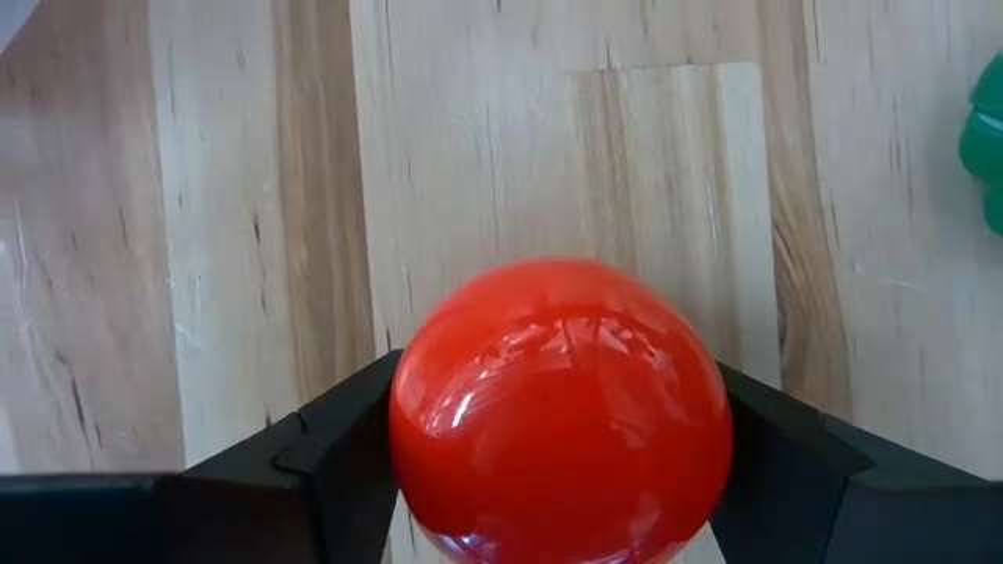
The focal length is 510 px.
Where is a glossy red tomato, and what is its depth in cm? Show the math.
Pixel: (561, 417)
Opposite edges: (390, 413), (726, 408)
Size in pixels = sqrt((726 - 390)^2 + (413 - 408)^2) = 336 px
Actual size: about 5.0 cm
Distance = focal length * actual size / size in pixels = 510 * 5.0 / 336 = 7.6 cm
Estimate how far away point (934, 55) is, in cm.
10.3
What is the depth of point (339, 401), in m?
0.077
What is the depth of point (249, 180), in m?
0.103
